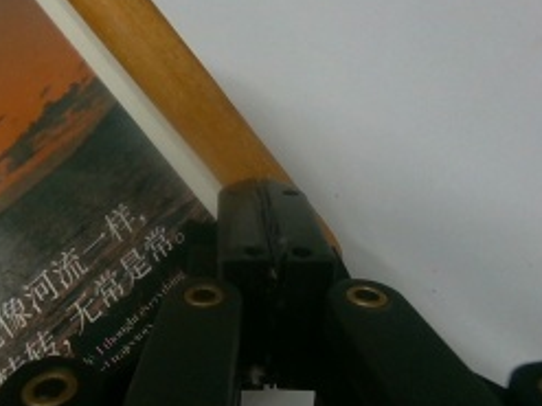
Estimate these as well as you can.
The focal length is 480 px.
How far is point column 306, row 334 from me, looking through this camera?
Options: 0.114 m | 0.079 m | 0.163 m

0.079 m

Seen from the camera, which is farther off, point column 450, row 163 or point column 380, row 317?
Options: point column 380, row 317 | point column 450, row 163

point column 450, row 163

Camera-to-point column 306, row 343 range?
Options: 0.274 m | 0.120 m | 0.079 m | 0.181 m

0.079 m

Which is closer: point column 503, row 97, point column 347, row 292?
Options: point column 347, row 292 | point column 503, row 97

point column 347, row 292

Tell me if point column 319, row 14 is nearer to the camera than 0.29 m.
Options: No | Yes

Yes

